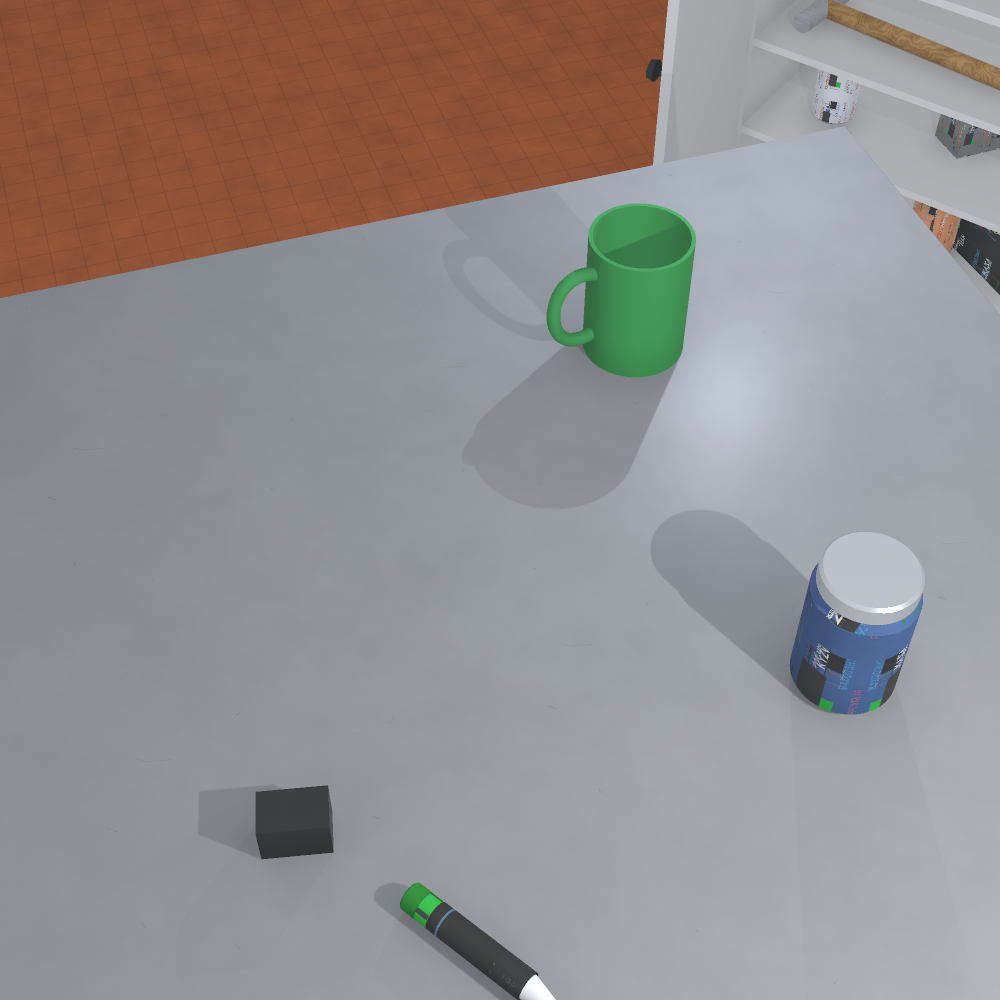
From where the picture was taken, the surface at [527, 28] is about 257.2 centimeters away.
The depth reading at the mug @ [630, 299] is 106.7 centimeters.
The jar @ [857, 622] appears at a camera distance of 86.1 centimeters.
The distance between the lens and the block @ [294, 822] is 84.5 centimeters.
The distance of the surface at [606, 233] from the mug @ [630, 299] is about 6.5 centimeters.
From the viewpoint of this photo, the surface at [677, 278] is 106.3 centimeters away.
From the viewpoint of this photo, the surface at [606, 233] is 110.3 centimeters away.
